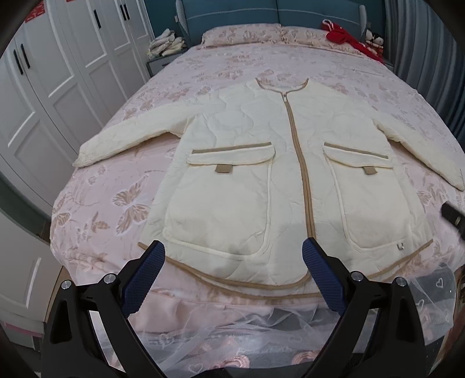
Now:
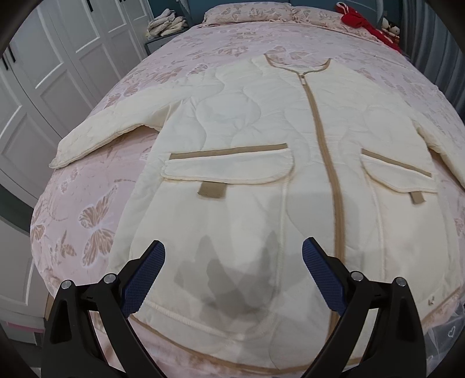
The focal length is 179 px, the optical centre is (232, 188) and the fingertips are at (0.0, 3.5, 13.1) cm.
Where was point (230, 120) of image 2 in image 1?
[232, 128]
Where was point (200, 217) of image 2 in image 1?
[218, 184]
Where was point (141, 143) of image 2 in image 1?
[164, 145]
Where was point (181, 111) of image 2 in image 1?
[197, 122]
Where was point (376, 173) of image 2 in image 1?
[334, 156]
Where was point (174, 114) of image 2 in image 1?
[191, 124]
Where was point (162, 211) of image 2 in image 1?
[191, 183]
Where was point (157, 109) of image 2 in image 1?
[179, 120]
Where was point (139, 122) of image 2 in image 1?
[166, 129]
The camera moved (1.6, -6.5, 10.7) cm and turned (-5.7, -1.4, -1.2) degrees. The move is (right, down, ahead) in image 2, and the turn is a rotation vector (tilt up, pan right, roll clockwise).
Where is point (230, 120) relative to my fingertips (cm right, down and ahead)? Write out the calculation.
Same point in image 1: (232, 128)
Lens distortion: too large to triangulate
Depth ≈ 25.4 cm
Right of the camera ≈ -0.3 cm
Down from the camera ≈ -10.2 cm
From the fingertips = (right, down, depth) - fingertips = (-0.3, -10.2, 25.4) - (0.0, 3.5, 13.1) = (-0.3, -13.7, 12.3) cm
Would closing now pinch that exact spot? no
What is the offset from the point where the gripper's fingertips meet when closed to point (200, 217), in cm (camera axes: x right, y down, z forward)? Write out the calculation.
Same point in image 1: (218, 184)
Lens distortion: small
Corrected for the turn = (218, 184) rotated by (5.7, 1.4, 1.2) degrees = (223, 166)
Shift in y = 166 - 217 = -51 px
Pixels from centre = 166 - 188 = -22 px
Depth = (focal length × move down - pixels from centre × move ahead) / shift = (179 × (-6.5) - (-22) × 10.7) / (-51) = (-1163.5 - (-235.4)) / (-51) = -928.1 / (-51) = 18.2 cm
Right of the camera = (x - centre x) × depth / focal length = (200 - 232) × 18.2 / 179 = -3.3 cm
Down from the camera = (y - centre y) × depth / focal length = (217 - 188) × 18.2 / 179 = 2.9 cm
From the fingertips = (right, down, depth) - fingertips = (-3.3, 2.9, 18.2) - (0.0, 3.5, 13.1) = (-3.3, -0.6, 5.1) cm
Would closing now pinch that exact spot? no
